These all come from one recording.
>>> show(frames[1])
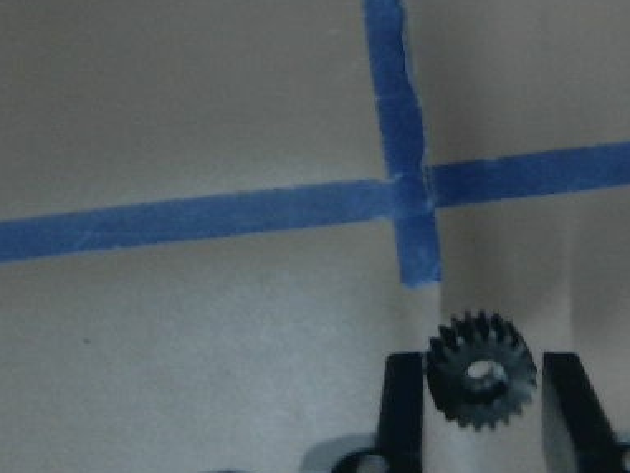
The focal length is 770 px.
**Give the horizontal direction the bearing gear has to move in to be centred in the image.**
Left

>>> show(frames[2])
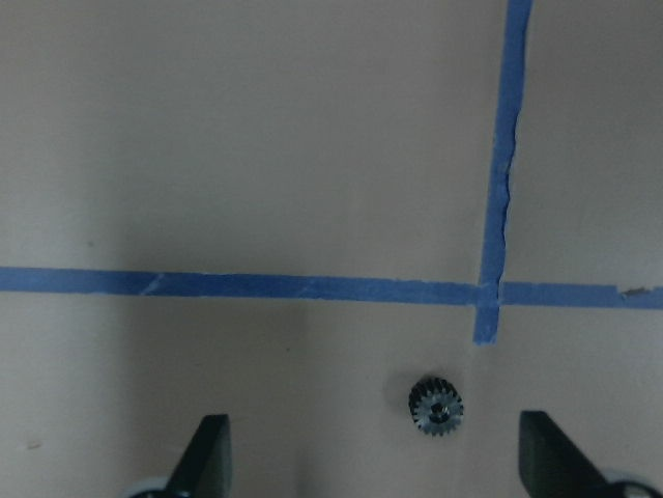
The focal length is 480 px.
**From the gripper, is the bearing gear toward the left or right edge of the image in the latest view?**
Right

